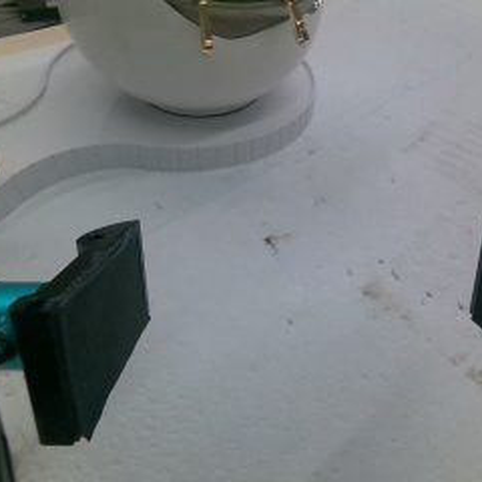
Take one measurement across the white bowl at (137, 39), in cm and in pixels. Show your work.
Actual size ~ 10.3 cm
Edge pixels: (75, 41), (285, 75)
Apparent size = sqrt((285 - 75)**2 + (75 - 41)**2) = 213 px
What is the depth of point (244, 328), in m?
0.169
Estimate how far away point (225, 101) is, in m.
0.225
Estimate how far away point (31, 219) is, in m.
0.198
